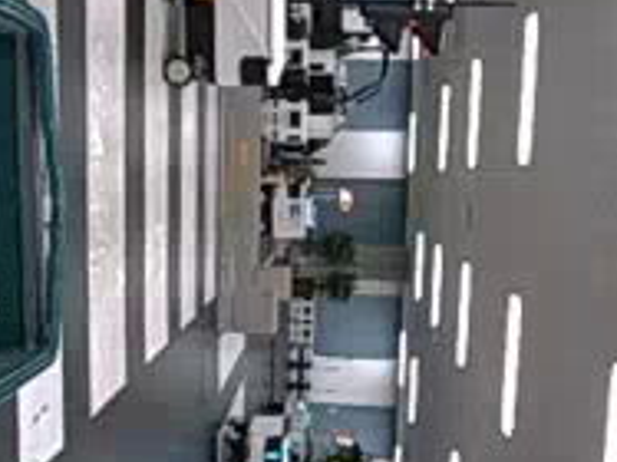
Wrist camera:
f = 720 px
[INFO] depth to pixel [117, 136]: 3.44 meters.
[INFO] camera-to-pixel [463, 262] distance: 8.79 meters.
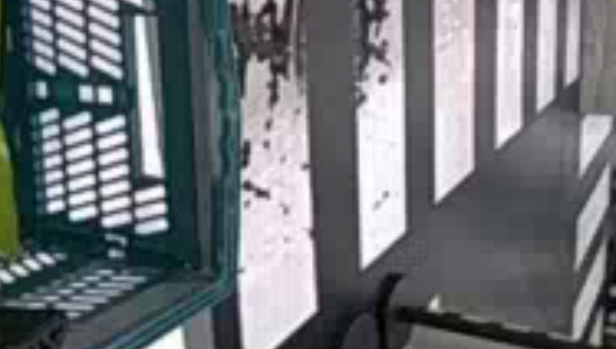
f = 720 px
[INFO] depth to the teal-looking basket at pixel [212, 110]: 0.36 meters.
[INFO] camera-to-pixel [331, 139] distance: 2.34 meters.
